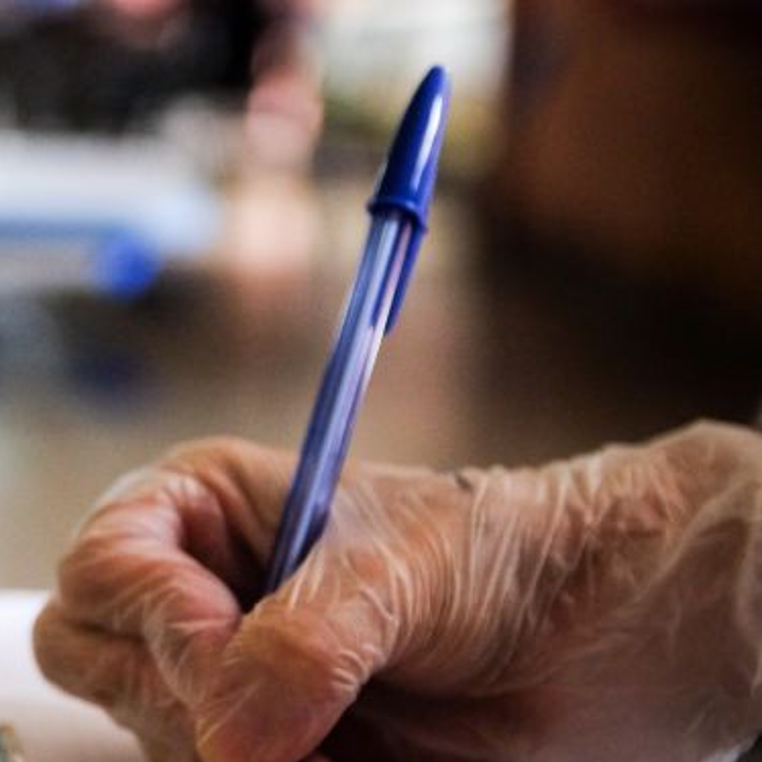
- i need the depth for the blue pen cap at (414, 168)
Round it. Tell me briefly.
- Looks like 52 centimeters.
- Give me the depth of the blue ballpoint pen at (353, 361). Round it. Answer in a sentence.
- That's 53 centimeters.
- Say the depth of the spot at pixel (728, 608). Round it. Answer in a sentence.
- The camera is 54 centimeters from the spot at pixel (728, 608).
- Distance of the spot at pixel (695, 710) from the lens? Round it. Tell me briefly.
- Roughly 54 centimeters from the viewpoint.
- How far off is the spot at pixel (591, 663) from whoever took this picture? Round it. Tell me briefly.
- Estimated at 54 centimeters.
- Please estimate how far the blue ballpoint pen at (353, 361) lies from the blue pen cap at (414, 168). Round it. Answer in a sentence.
- It comes to 4 centimeters.
